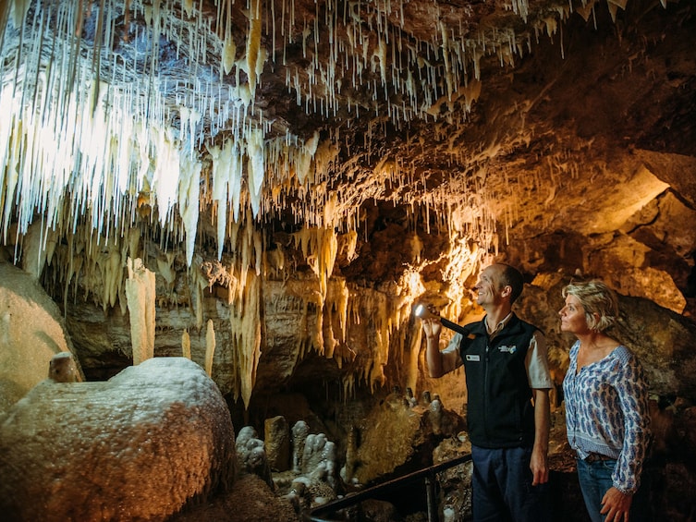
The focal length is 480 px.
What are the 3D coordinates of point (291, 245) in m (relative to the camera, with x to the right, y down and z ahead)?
(-0.98, -0.27, 8.32)

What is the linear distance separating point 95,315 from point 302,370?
4.23 meters

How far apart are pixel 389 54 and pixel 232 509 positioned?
3.78m

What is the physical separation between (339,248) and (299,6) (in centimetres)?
508

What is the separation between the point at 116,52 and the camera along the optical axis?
3899 millimetres

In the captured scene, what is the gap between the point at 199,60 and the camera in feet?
13.3

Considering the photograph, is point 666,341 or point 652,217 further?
point 652,217

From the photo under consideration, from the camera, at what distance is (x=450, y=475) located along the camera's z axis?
7389 mm

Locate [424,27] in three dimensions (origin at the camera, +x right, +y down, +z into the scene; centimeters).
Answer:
(62, -190, 386)

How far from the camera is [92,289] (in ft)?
24.9

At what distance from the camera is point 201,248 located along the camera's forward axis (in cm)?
795

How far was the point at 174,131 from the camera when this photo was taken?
5214 mm

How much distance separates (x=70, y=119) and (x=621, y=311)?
313 inches

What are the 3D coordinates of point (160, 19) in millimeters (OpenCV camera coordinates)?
(-1401, -1801, 3570)

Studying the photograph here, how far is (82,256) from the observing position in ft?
23.9

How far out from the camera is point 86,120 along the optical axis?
4.70 m

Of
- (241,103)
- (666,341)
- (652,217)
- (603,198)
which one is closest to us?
(241,103)

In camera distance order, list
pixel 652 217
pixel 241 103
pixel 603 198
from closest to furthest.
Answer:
pixel 241 103 → pixel 603 198 → pixel 652 217

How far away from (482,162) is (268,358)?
552 centimetres

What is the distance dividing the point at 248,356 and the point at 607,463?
7.03 metres

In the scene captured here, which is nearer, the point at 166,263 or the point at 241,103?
the point at 241,103

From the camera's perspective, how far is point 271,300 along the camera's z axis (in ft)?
29.1

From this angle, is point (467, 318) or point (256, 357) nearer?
point (256, 357)
